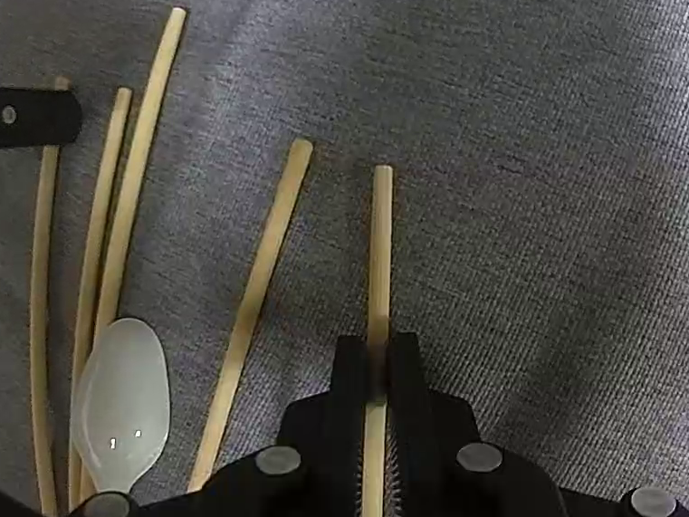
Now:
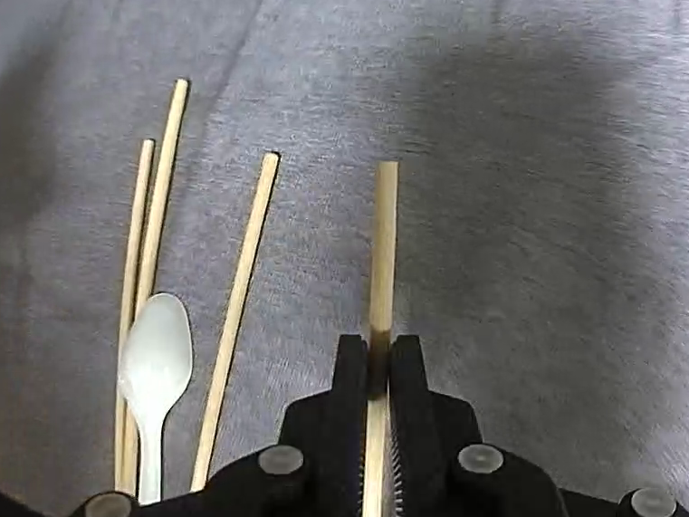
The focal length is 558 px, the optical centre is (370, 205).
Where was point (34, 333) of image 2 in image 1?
out of view
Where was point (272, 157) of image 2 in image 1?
[303, 146]
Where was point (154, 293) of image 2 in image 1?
[120, 312]
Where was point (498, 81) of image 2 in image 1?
[646, 90]
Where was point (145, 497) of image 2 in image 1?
out of view
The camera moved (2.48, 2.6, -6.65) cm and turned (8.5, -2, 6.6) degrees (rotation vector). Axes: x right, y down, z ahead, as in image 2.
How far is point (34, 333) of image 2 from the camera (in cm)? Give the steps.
Match in image 1: out of view, so can't triangulate
Depth ≈ 23.3 cm
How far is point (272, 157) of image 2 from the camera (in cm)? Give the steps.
Match in image 1: (303, 146)
Lens distortion: small
Without the rotation = (303, 146) rotated by (-8.5, 2, -6.6) degrees = (321, 236)
Disparity in y = 236 − 157 = 79 px
Pixels from centre = 236 − 205 = 31 px
Depth = (focal length × move down − pixels from centre × move ahead) ÷ disparity = (558 × 2.6 − 31 × (-6.65)) ÷ 79 = (1450.8 − (-206.15)) ÷ 79 = 1656.95 ÷ 79 = 21.0 cm
